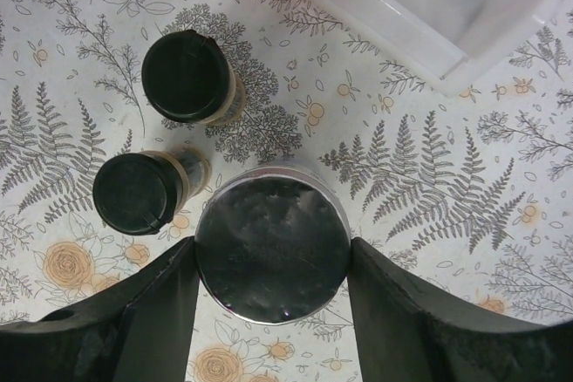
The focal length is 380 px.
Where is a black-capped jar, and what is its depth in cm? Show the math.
Pixel: (194, 85)
Opposite edges: (154, 107), (226, 60)
Span in pixels = sqrt((226 - 154)^2 + (107 - 60)^2) = 86 px
True span: about 4.0 cm
Distance = focal length * true span / span in pixels = 380 * 4.0 / 86 = 17.7 cm
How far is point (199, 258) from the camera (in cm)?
13.6
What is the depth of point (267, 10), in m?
0.27
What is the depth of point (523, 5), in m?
0.20
